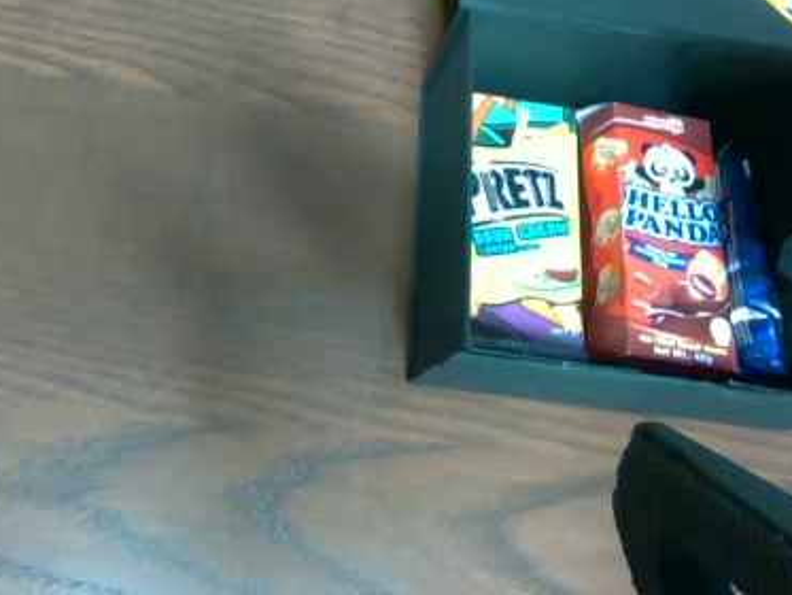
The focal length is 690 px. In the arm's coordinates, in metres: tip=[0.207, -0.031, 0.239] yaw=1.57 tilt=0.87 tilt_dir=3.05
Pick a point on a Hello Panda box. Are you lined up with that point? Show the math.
Hello Panda box: at (657, 294)
Going straight down, the gripper lands at: (231, 497)
Offset right in the image: about 0.199 m
Offset up in the image: about 0.093 m
Image right, in the arm's axes = (cos(yaw), sin(yaw)) = (cos(1.57), sin(1.57)) = (0.001, 1.000)
Image up, in the arm's axes = (-sin(yaw), cos(yaw)) = (-1.000, 0.001)
Move = offset right * image right + offset up * image up = 0.199 * (0.001, 1.000) + 0.093 * (-1.000, 0.001) = (-0.093, 0.199) m
Target = tip + move = (0.207, -0.031) + (-0.093, 0.199) = (0.114, 0.168) m
Distance to move = sqrt((-0.093)^2 + 0.199^2) = 0.220 m
Lined up (within 0.02 m)? 0.220 >= 0.02, so no
